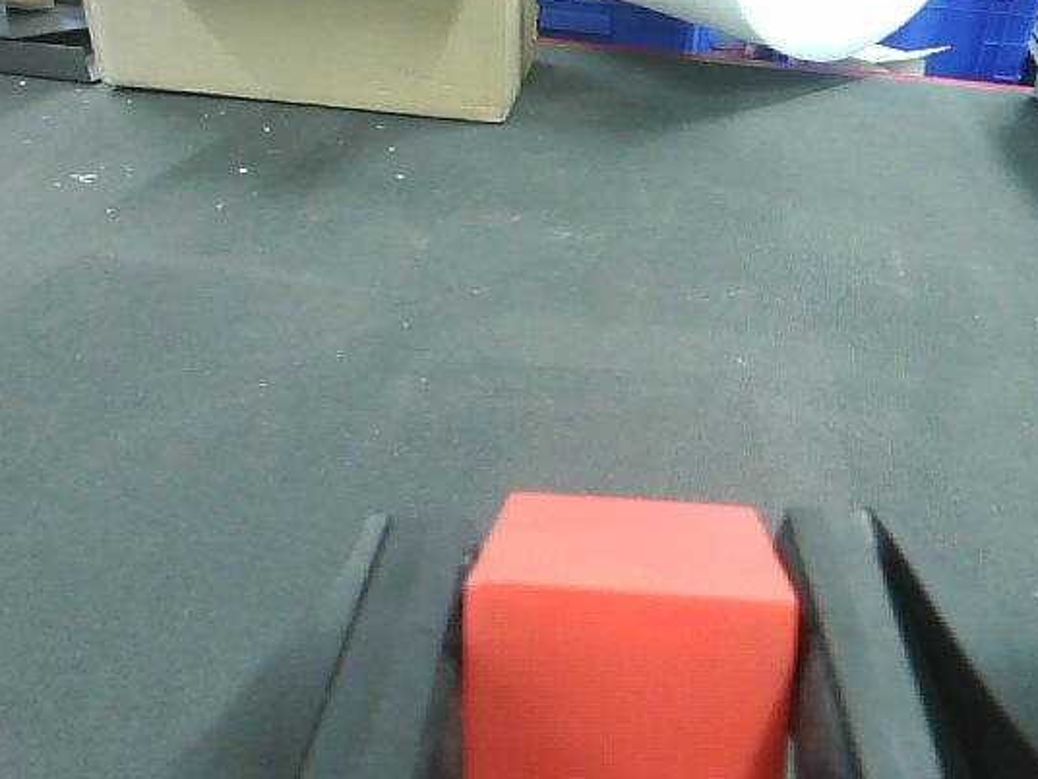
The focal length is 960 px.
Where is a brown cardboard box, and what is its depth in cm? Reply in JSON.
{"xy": [308, 8], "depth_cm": 101.1}
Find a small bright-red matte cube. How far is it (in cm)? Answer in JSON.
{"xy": [630, 667], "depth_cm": 9.5}
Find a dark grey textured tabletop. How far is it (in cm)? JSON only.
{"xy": [636, 311], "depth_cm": 73.0}
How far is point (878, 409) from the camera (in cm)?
63.5
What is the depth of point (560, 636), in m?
0.09
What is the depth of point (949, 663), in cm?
8.3
